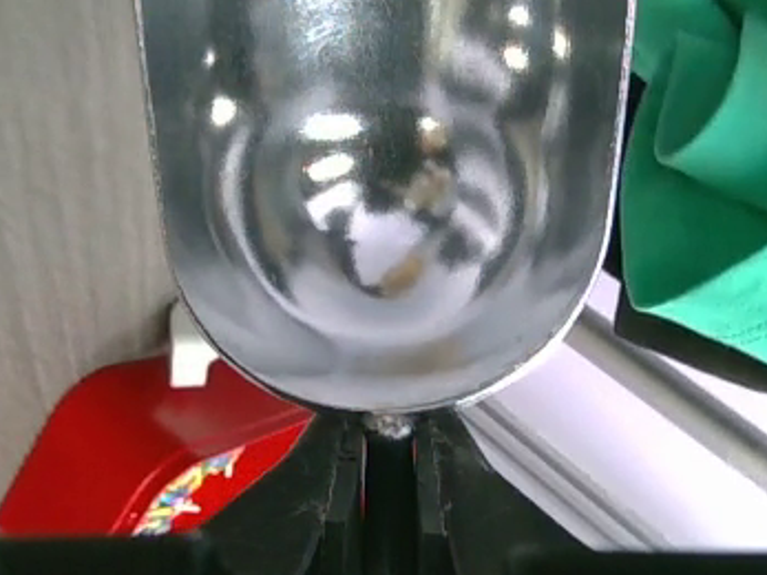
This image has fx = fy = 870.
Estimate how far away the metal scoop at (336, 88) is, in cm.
9.1
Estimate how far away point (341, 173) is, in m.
0.092
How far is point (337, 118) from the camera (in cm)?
8.9
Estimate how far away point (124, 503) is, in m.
0.342
